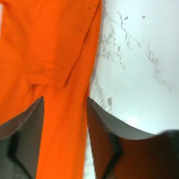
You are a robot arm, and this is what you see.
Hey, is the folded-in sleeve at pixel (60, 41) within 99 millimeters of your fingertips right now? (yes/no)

no

